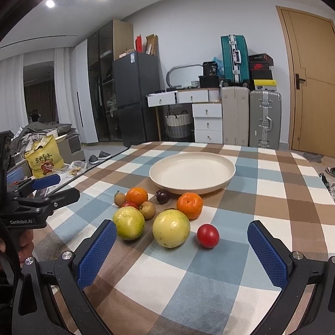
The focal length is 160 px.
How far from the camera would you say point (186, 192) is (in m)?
0.341

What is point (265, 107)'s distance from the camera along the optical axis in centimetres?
166.2

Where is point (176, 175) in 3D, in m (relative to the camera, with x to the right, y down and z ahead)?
(0.027, 0.023, 0.469)

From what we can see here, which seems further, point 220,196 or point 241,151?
point 241,151

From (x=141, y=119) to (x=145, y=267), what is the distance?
274.1cm

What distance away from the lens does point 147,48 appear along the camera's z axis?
2.562 metres

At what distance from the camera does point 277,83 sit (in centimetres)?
179.5

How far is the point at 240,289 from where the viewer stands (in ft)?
0.473

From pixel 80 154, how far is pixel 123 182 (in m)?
2.094

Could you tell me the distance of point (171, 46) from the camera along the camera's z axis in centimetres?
239.5

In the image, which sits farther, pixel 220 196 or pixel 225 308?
pixel 220 196

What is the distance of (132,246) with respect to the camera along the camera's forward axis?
24.8cm

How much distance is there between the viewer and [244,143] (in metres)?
2.076

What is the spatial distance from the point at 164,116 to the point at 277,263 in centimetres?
289.9

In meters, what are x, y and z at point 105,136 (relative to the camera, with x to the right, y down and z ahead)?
(-1.547, -0.781, 3.717)

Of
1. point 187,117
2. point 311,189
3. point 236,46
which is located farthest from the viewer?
point 187,117

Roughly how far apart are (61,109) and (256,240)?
15.997 feet
